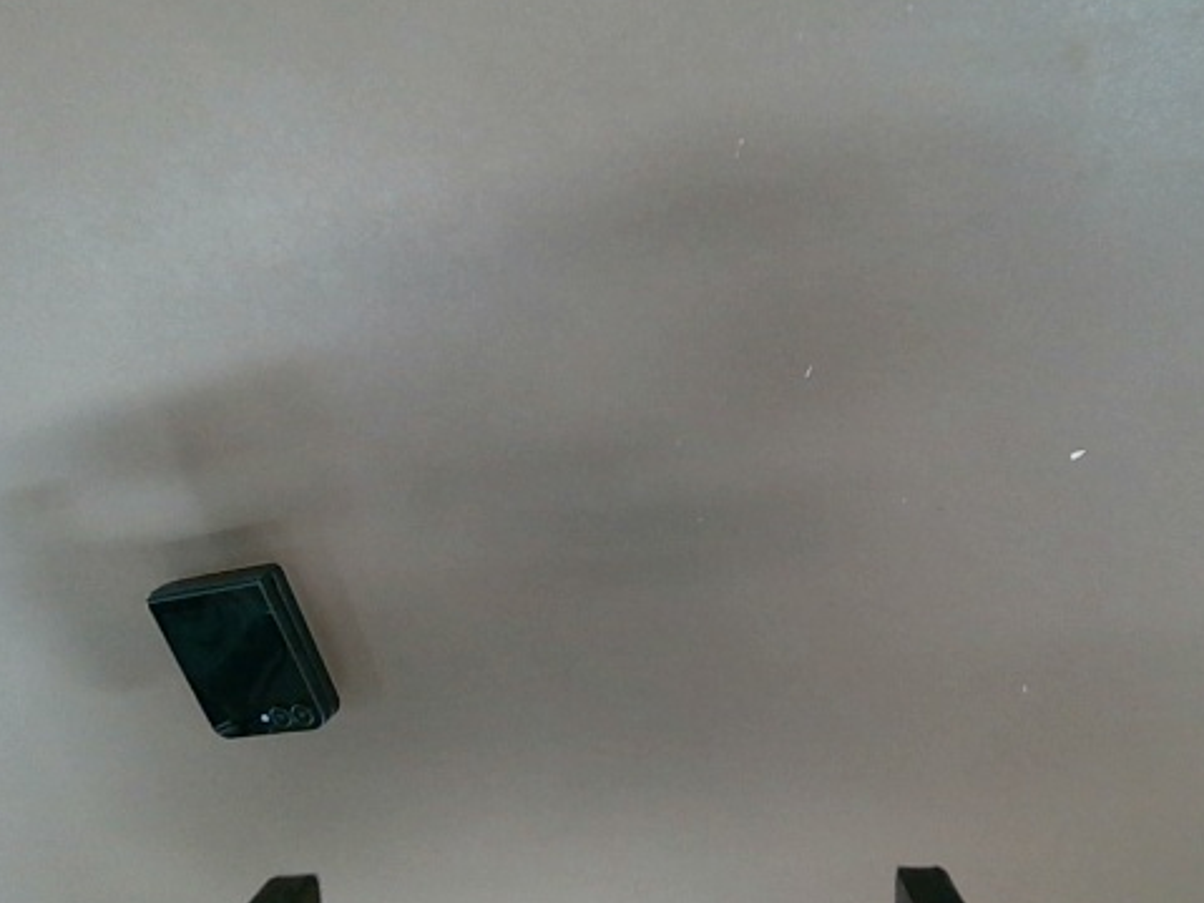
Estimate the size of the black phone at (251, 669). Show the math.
Real size ~ 8.4 cm
Opposite edges: (210, 573), (278, 730)
Size in pixels = sqrt((278 - 210)**2 + (730 - 573)**2) = 171 px
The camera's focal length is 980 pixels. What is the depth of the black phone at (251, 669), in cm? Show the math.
Distance = focal length * real size / size in pixels = 980 * 8.4 / 171 = 48.1 cm
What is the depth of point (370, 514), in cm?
43.2
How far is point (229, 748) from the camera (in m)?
0.516
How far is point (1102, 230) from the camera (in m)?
0.311
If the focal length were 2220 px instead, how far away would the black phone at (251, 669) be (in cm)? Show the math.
Distance = focal length * real size / size in pixels = 2220 * 8.4 / 171 = 109.1 cm
